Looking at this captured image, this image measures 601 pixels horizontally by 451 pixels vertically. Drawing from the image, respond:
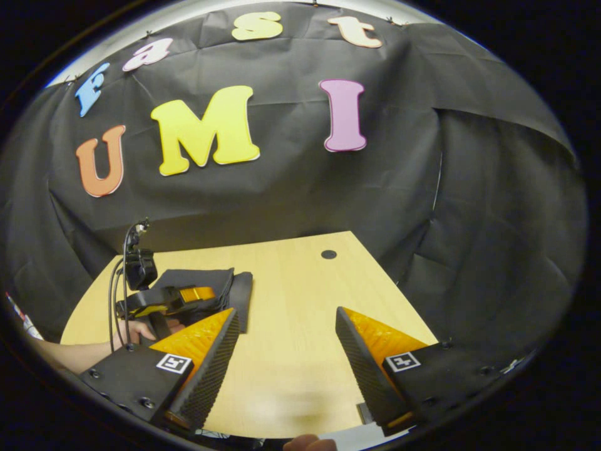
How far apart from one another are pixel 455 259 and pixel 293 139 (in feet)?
2.835

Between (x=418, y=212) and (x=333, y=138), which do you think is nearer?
(x=333, y=138)

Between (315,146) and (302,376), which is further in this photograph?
(315,146)

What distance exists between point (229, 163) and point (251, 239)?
33.7 centimetres

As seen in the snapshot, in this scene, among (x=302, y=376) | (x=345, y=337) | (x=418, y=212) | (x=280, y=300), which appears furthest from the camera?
(x=418, y=212)

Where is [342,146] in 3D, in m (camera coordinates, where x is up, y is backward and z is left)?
(0.308, -0.638, -0.149)

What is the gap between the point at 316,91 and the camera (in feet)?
1.756

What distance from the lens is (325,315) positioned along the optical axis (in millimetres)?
441

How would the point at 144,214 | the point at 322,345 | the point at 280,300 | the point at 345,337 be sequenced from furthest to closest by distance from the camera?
the point at 144,214
the point at 280,300
the point at 322,345
the point at 345,337

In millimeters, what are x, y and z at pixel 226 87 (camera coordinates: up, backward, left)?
(522, -480, 232)

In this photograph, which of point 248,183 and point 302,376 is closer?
point 302,376

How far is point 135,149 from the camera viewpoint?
493mm

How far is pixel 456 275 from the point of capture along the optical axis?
68.8cm

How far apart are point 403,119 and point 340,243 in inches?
24.33

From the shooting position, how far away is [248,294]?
0.490 metres

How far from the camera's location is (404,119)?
0.612 m

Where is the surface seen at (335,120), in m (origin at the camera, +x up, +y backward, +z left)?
(0.402, -0.590, -0.123)

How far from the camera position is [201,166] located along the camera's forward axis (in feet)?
1.900

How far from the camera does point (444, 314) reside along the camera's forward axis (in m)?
0.742

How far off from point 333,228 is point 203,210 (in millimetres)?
507

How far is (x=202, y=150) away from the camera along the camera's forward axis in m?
0.556

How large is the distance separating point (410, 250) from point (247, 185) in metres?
0.802

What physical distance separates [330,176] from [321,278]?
0.392 meters
